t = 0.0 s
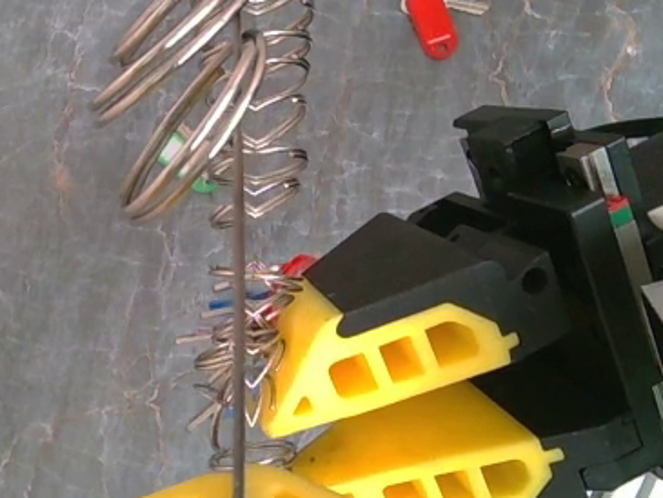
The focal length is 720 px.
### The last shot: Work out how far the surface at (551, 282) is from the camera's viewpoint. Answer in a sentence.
The distance between the lens and the surface at (551, 282) is 164 millimeters.

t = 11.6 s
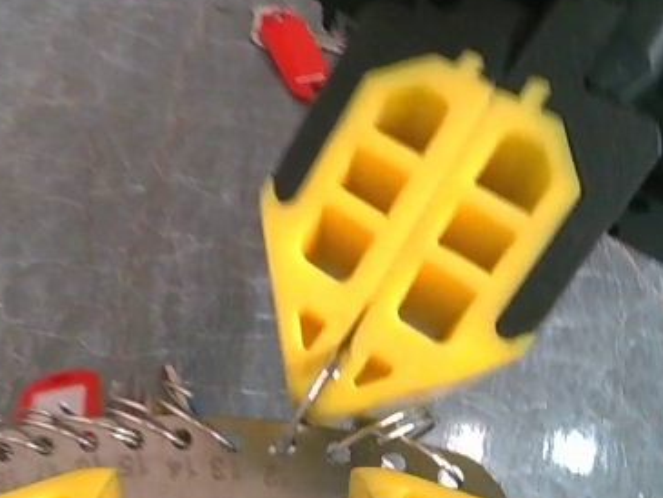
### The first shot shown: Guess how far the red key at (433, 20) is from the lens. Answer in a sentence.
The depth of the red key at (433, 20) is 451 millimeters.

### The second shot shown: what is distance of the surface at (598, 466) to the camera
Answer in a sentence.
The surface at (598, 466) lies at roughly 252 millimeters from the camera.

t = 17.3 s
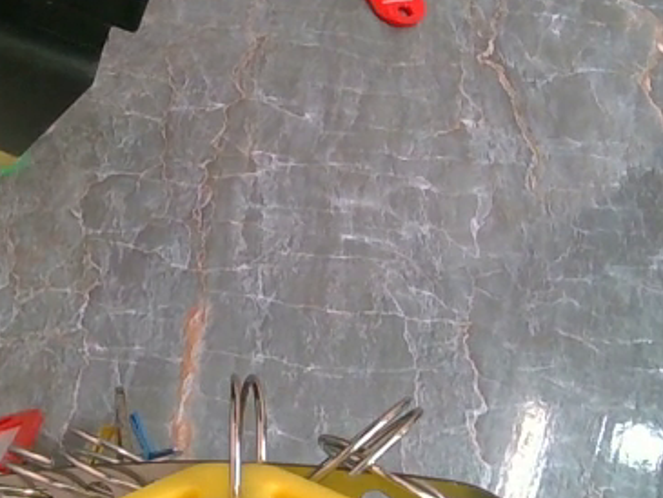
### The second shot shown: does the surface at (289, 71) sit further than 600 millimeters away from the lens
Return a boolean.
false

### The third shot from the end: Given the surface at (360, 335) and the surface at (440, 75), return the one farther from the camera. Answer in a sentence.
Between the surface at (360, 335) and the surface at (440, 75), the one lying at greater depth is the surface at (440, 75).

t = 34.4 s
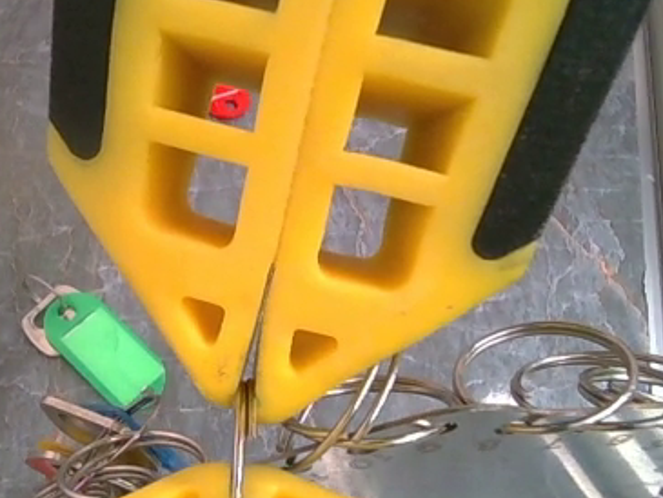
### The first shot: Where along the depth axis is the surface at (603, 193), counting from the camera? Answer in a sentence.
As far as I can tell, the surface at (603, 193) is 162 millimeters from the camera.

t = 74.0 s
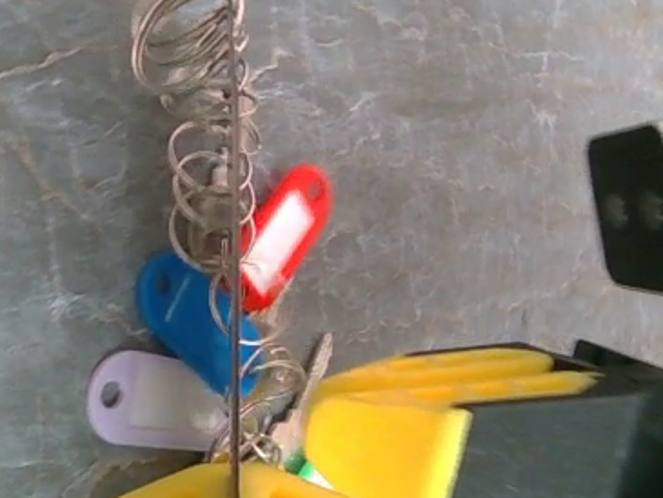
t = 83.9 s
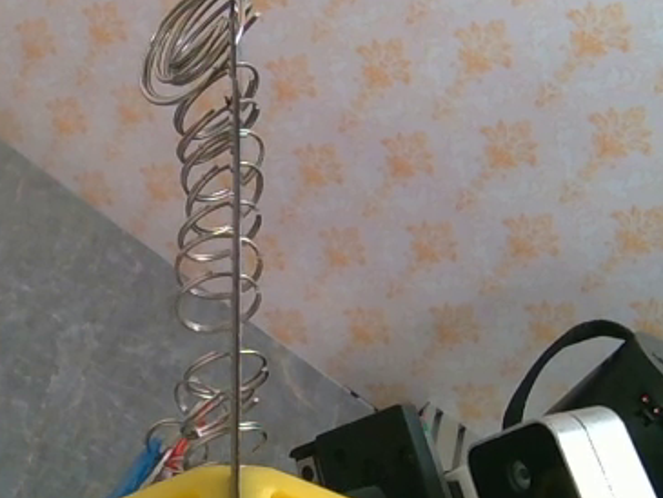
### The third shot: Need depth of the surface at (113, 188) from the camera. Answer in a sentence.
The range from the camera to the surface at (113, 188) is 218 millimeters.

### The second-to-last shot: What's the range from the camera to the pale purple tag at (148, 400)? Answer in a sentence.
From where the picture was taken, the pale purple tag at (148, 400) is about 173 millimeters away.

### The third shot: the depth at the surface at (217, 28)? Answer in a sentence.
Seen from the camera, the surface at (217, 28) lies at a depth of 261 millimeters.

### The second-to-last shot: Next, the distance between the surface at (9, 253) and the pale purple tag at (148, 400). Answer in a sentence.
Measured point to point, the surface at (9, 253) and the pale purple tag at (148, 400) are 53 millimeters apart.

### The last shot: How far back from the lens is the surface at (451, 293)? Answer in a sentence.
The camera is separated from the surface at (451, 293) by 772 millimeters.

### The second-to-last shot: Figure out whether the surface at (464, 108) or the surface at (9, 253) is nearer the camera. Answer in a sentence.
Of the surface at (9, 253) and the surface at (464, 108), the one in front from the camera's view is the surface at (9, 253).

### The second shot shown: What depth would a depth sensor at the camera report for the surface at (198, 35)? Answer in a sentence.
The distance between the lens and the surface at (198, 35) is 295 millimeters.

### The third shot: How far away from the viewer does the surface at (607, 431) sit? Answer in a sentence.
The distance between the lens and the surface at (607, 431) is 224 millimeters.

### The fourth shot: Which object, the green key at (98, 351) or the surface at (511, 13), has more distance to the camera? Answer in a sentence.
Looking at the green key at (98, 351) and the surface at (511, 13), the one further back is the green key at (98, 351).

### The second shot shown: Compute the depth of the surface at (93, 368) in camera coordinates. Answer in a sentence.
The surface at (93, 368) has a depth from the camera of 212 millimeters.

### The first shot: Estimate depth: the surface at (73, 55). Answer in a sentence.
As far as I can tell, the surface at (73, 55) is 445 millimeters from the camera.

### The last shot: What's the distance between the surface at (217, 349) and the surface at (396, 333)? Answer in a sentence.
The Euclidean distance from the surface at (217, 349) to the surface at (396, 333) measures 212 millimeters.

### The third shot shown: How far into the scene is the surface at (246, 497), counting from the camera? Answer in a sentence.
The surface at (246, 497) lies at roughly 81 millimeters from the camera.

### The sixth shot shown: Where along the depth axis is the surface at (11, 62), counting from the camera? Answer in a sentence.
The surface at (11, 62) lies at roughly 806 millimeters from the camera.

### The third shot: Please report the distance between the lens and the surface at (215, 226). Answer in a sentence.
The scene depth at the surface at (215, 226) is 221 millimeters.

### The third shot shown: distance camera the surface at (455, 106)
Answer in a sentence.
The camera is separated from the surface at (455, 106) by 271 millimeters.

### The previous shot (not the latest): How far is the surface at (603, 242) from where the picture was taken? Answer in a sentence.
The camera is separated from the surface at (603, 242) by 206 millimeters.

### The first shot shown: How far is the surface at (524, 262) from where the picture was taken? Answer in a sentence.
The range from the camera to the surface at (524, 262) is 163 millimeters.

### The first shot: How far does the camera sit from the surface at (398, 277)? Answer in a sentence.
The surface at (398, 277) has a depth from the camera of 167 millimeters.

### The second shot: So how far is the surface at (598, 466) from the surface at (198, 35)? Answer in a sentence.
The 3D distance between the surface at (598, 466) and the surface at (198, 35) comes to 220 millimeters.

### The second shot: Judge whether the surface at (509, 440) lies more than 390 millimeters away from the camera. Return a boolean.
false

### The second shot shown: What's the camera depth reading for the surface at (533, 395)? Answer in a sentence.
Seen from the camera, the surface at (533, 395) lies at a depth of 257 millimeters.

